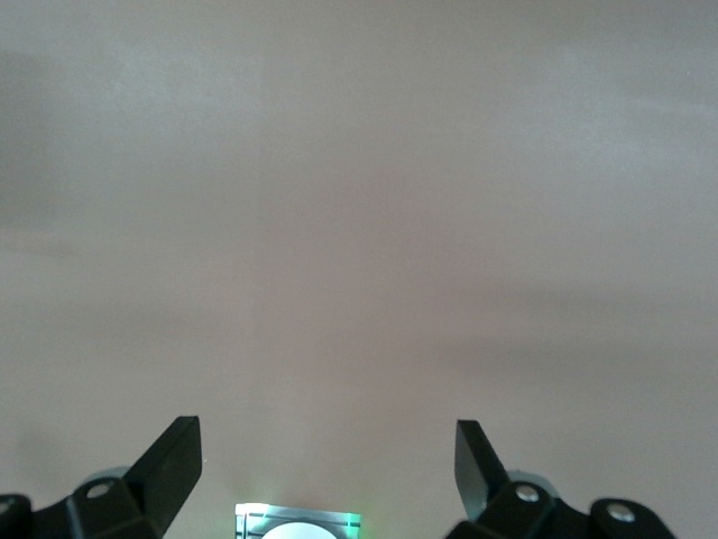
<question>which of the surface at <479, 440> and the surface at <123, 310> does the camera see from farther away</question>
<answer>The surface at <123, 310></answer>
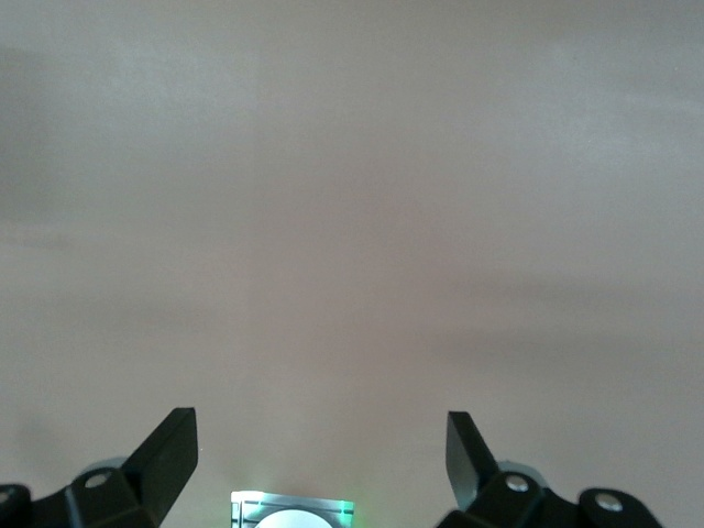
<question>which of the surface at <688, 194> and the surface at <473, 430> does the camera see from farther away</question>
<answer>The surface at <688, 194></answer>
